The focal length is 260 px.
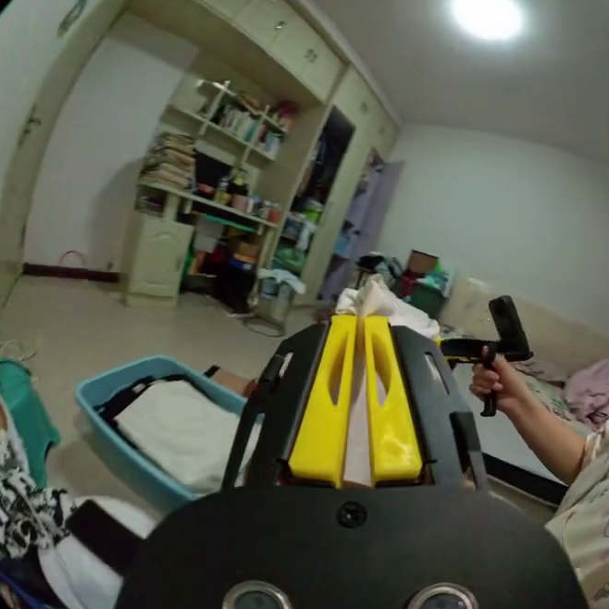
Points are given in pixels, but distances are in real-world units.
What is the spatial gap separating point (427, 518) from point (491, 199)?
395.2cm

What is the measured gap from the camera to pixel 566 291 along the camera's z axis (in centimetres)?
210.8

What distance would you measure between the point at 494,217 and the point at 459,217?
496mm

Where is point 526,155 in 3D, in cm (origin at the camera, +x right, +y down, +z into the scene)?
(296.3, -217.3, 238.2)

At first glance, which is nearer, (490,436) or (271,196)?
(490,436)

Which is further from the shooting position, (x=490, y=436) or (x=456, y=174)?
(x=456, y=174)

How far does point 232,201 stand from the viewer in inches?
90.68

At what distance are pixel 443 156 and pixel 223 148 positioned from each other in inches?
117.62

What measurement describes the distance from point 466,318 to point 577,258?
175.1 centimetres

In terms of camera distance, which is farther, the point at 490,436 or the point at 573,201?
the point at 573,201

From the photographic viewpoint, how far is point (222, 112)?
6.767 ft

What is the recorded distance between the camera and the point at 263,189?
8.522ft

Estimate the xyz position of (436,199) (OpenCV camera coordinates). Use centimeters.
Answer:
(184.1, -154.4, 323.8)

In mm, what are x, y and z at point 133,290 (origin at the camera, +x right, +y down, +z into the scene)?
(-1505, -128, 2053)

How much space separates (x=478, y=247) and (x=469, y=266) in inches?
11.17

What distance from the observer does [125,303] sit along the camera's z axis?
208.5 cm

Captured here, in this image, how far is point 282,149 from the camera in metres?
2.484

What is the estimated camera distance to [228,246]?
8.680 feet

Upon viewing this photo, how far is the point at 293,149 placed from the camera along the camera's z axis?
2.393m

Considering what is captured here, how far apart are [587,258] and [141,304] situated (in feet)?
16.313

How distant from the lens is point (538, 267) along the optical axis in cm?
236.2
